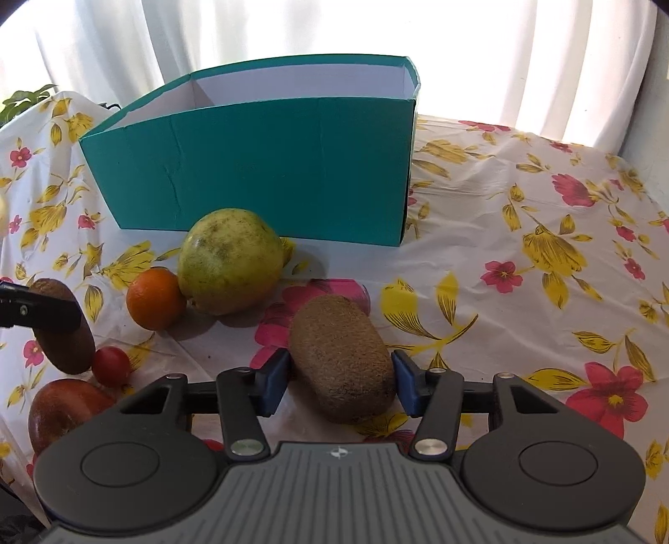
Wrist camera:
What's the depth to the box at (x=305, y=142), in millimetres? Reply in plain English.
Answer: The box at (x=305, y=142) appears at a camera distance of 173mm.
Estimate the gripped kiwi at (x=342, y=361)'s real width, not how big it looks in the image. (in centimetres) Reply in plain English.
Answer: The estimated width of the gripped kiwi at (x=342, y=361) is 3.7cm.
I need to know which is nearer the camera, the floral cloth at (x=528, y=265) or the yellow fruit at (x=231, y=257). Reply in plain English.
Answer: Of the floral cloth at (x=528, y=265) and the yellow fruit at (x=231, y=257), the one in front from the camera's view is the yellow fruit.
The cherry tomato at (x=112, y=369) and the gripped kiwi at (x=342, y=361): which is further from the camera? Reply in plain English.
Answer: Given the cherry tomato at (x=112, y=369) and the gripped kiwi at (x=342, y=361), the farther one from the lens is the cherry tomato.
